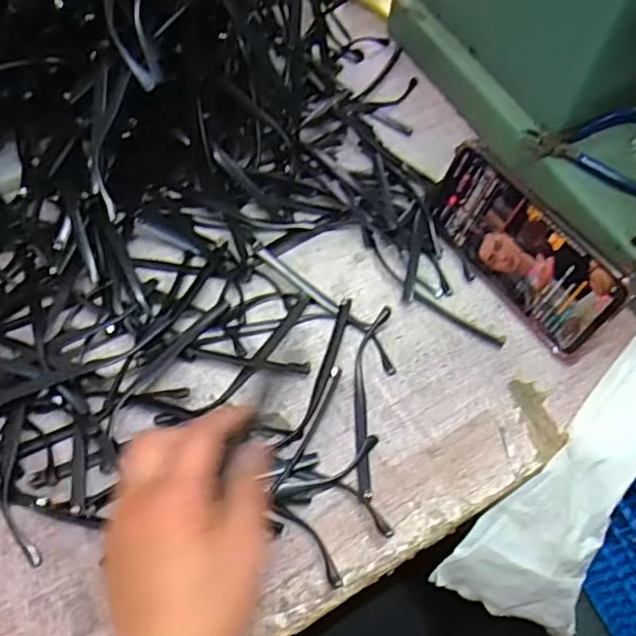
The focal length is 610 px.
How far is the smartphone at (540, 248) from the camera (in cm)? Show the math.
Opposite edges: (446, 172), (600, 326)
True size parallel to the image plane ≈ 16.0 cm
Size in pixels = √((600 − 446)² + (326 − 172)²) = 218 px
Distance = focal length × true size / size in pixels = 610 × 16.0 / 218 = 44.8 cm
